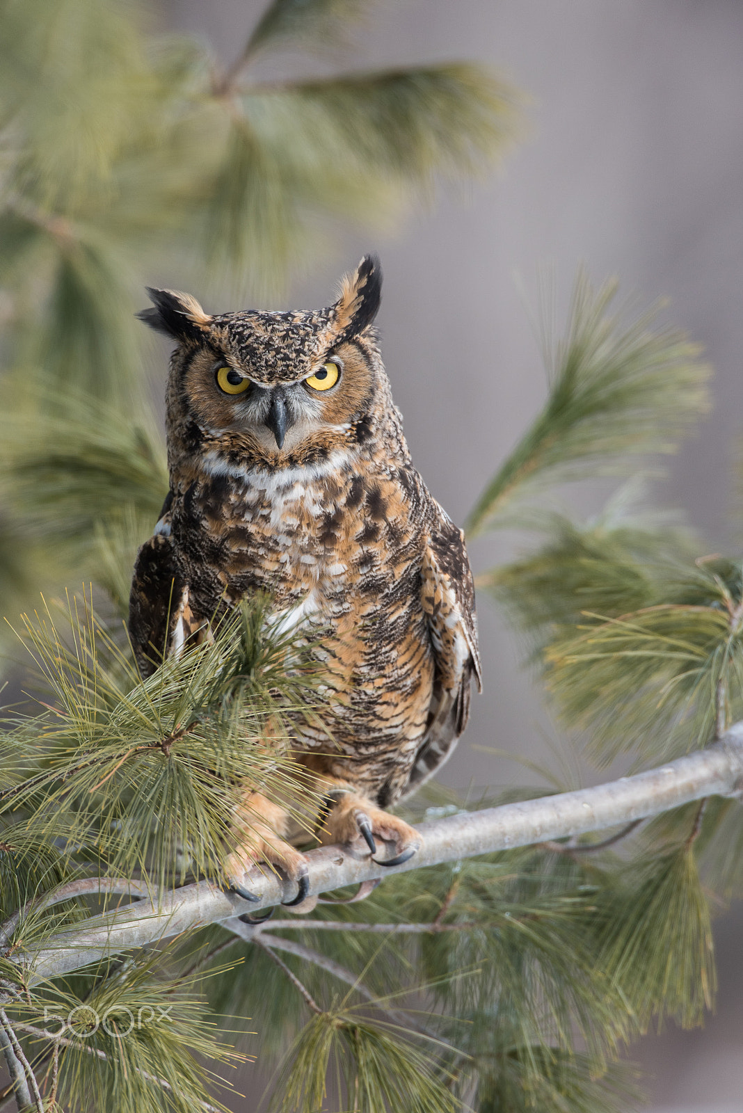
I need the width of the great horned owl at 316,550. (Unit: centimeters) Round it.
24

